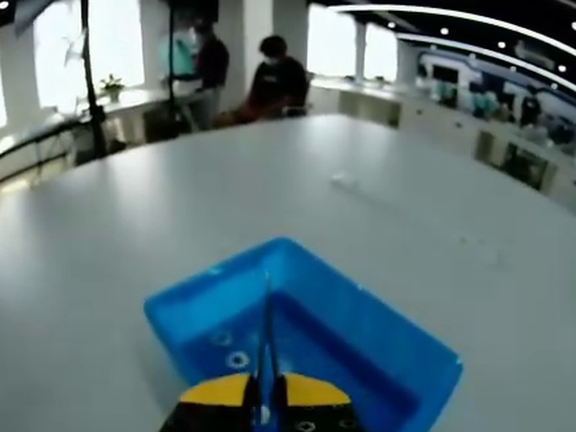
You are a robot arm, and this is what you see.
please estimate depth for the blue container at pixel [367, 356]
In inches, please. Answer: 7.2 inches or so.
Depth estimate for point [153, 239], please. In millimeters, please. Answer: Looks like 308 millimeters.
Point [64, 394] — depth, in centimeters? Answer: 12.7 centimeters from the camera.
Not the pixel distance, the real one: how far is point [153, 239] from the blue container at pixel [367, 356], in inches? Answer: Somewhere around 10.4 inches.
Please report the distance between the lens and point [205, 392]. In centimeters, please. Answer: It's roughly 7.8 centimeters from the lens.
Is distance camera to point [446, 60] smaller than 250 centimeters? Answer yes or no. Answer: no
